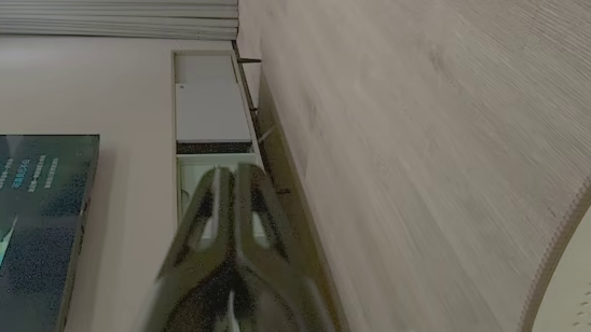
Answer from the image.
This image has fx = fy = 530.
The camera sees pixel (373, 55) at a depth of 1.36 m.
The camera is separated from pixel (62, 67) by 3.33 m.
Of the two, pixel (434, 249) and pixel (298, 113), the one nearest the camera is pixel (434, 249).
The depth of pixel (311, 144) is 2.05 m.
